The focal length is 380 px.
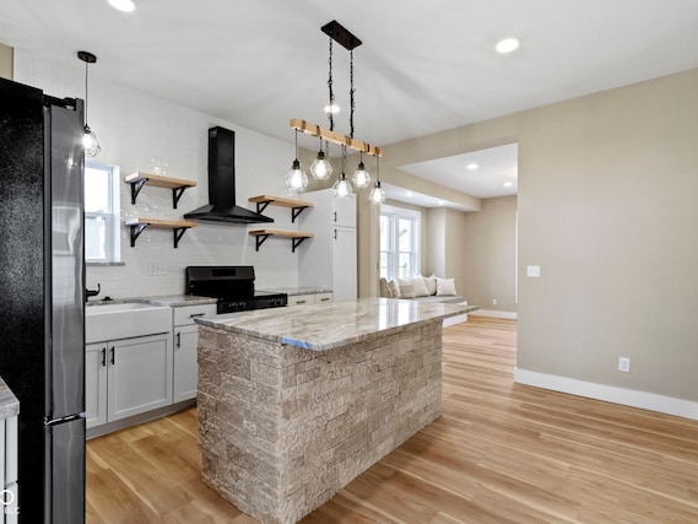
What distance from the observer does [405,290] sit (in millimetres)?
7228

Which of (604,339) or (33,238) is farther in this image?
(604,339)

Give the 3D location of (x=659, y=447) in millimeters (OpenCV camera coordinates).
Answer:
(2019, 1205, 2466)

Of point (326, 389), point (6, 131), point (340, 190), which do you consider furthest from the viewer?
point (340, 190)

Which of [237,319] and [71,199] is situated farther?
[237,319]

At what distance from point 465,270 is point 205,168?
6.57m

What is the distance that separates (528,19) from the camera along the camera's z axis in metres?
2.35

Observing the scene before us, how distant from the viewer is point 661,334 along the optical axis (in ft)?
9.98

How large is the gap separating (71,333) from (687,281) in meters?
3.89

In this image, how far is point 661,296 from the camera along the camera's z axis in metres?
3.04

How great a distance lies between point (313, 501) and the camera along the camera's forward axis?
1.87 meters

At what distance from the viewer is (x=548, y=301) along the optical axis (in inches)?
142

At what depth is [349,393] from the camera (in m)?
2.09

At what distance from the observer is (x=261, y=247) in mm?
4452

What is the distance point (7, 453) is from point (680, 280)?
13.0ft

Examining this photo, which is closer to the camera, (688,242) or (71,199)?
(71,199)

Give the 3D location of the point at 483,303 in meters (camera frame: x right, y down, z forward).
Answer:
(3.03, 0.94, 8.57)

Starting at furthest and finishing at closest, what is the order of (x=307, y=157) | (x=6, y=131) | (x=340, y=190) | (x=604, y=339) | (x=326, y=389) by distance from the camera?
1. (x=307, y=157)
2. (x=604, y=339)
3. (x=340, y=190)
4. (x=326, y=389)
5. (x=6, y=131)

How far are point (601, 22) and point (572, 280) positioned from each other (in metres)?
2.04

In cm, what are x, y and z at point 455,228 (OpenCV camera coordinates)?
(242, -75, 865)

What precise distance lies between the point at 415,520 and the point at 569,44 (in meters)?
3.06

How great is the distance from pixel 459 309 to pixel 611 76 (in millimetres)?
2342

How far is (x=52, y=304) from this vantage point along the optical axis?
44.8 inches
